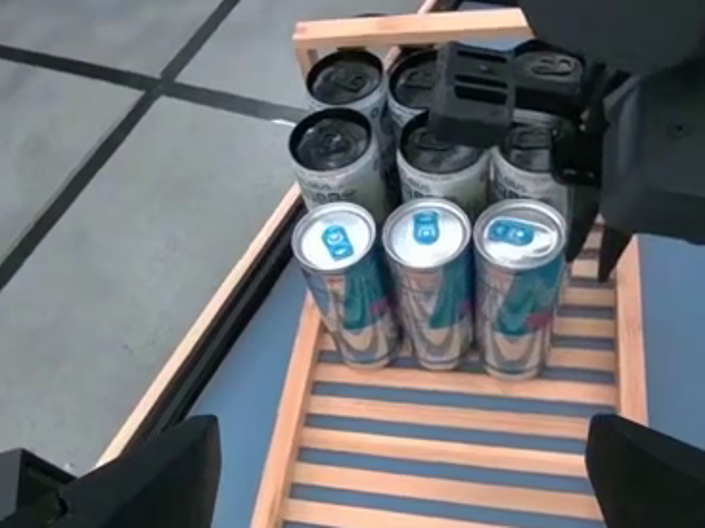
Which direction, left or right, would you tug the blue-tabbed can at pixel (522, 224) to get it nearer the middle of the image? left
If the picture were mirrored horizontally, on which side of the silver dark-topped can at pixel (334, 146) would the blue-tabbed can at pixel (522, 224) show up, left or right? left
